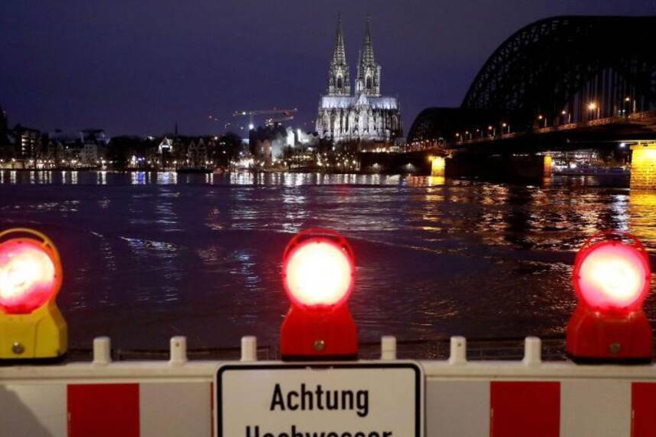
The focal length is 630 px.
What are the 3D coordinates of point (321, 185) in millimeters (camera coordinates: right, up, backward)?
(-782, 3975, -75503)

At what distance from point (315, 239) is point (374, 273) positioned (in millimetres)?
11194

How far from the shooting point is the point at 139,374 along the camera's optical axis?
7.50 ft

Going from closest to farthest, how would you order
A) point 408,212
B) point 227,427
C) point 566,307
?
1. point 227,427
2. point 566,307
3. point 408,212

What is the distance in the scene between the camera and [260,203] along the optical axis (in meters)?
39.8

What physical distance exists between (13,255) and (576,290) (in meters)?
2.20

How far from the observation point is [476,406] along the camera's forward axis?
235 cm

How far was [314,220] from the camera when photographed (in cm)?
2778

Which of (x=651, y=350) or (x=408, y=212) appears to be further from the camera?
(x=408, y=212)

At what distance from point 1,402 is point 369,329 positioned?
6.62 meters

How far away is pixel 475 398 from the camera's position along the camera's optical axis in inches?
92.3

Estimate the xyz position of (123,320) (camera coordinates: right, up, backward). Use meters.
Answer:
(-3.00, -1.48, -9.24)

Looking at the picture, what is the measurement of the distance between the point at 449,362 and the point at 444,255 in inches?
561

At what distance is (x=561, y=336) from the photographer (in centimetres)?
539

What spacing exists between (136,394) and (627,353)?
1.82 meters

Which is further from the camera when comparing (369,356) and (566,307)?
(566,307)

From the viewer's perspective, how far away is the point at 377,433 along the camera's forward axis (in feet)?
7.36

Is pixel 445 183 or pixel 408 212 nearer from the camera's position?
pixel 408 212

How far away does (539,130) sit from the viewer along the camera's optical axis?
78.4 meters

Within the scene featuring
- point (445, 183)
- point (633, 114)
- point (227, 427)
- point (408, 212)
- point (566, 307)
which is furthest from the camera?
point (445, 183)

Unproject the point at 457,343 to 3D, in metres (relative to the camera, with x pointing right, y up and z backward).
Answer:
(0.47, -0.46, -2.32)

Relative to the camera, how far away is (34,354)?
7.54ft

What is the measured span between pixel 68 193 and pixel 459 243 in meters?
42.1
